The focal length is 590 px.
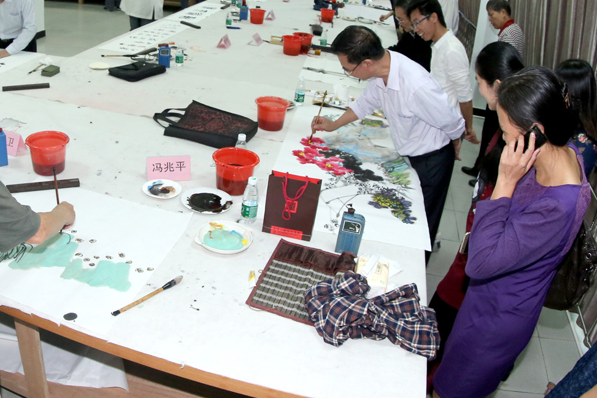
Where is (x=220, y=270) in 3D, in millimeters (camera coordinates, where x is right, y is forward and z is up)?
(-298, 2204, -259)

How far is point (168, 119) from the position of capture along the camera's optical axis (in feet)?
11.1

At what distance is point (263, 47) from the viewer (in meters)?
5.42

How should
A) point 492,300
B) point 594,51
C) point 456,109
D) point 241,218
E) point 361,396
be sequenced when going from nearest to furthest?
point 361,396
point 492,300
point 241,218
point 456,109
point 594,51

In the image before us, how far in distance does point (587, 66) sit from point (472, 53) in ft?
20.7

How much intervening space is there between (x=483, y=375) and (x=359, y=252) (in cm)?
57

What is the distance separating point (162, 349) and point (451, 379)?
41.5 inches

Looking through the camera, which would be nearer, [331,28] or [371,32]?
[371,32]

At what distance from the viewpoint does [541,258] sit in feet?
6.65

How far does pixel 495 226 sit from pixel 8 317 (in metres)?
1.92

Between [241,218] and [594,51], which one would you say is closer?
[241,218]

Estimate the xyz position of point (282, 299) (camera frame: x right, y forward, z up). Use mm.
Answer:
(-71, 2093, -334)

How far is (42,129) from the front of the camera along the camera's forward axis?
312 centimetres

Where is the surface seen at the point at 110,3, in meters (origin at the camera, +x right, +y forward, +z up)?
(-3.55, 10.47, 3.72)

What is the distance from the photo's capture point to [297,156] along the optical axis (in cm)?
320

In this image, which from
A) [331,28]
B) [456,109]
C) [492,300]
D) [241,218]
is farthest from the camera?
[331,28]

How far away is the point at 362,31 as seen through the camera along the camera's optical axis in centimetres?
277

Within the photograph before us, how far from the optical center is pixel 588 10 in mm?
4513

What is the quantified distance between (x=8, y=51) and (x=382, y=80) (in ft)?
10.4

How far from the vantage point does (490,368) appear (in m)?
2.24

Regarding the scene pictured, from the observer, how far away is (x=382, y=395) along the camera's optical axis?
71.6 inches

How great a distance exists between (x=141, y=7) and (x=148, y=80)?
337cm

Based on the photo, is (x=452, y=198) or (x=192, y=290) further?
(x=452, y=198)
